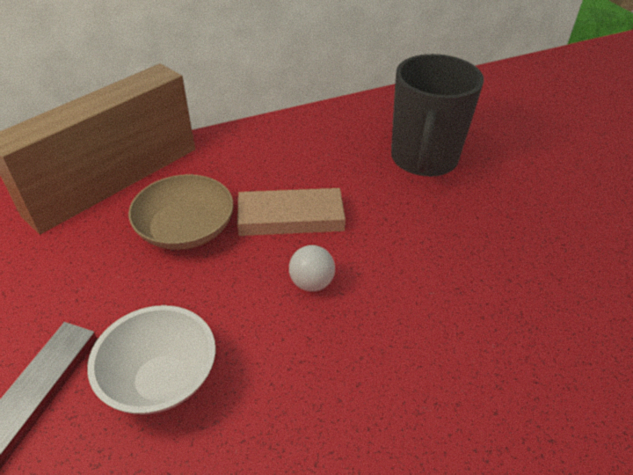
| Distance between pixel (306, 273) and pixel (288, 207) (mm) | 108 |
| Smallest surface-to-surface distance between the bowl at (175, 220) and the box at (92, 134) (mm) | 50 |
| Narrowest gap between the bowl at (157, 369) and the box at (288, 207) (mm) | 128 |
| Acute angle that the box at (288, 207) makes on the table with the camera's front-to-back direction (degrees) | 85 |
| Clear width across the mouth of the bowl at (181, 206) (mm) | 100 |
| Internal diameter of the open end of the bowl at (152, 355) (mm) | 87 |
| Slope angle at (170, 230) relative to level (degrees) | 0 |
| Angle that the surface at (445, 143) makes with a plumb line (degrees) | 4 |
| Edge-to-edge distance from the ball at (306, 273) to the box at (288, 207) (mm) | 47 |
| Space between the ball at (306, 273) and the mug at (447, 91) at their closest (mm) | 154 |
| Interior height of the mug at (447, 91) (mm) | 105 |
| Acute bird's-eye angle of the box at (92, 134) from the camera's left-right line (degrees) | 48 |
